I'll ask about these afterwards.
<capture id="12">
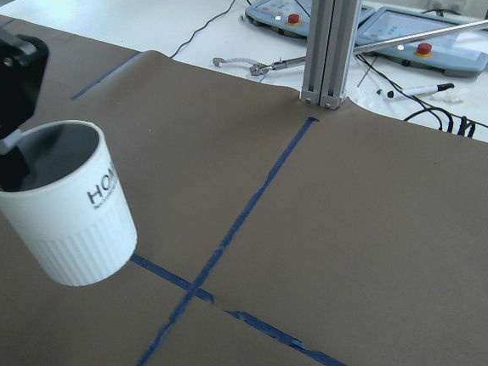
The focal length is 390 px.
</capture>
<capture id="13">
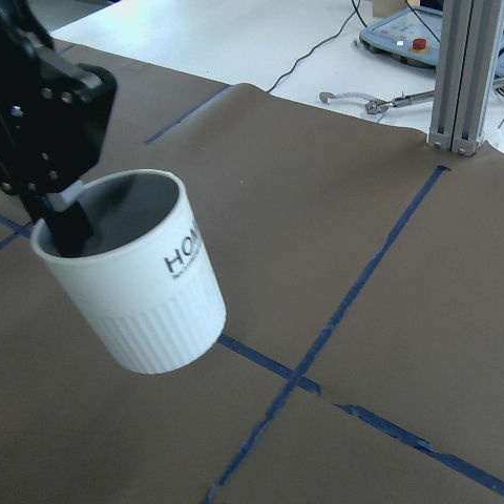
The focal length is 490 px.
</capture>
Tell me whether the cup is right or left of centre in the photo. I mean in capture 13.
left
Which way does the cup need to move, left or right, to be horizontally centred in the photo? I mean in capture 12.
right
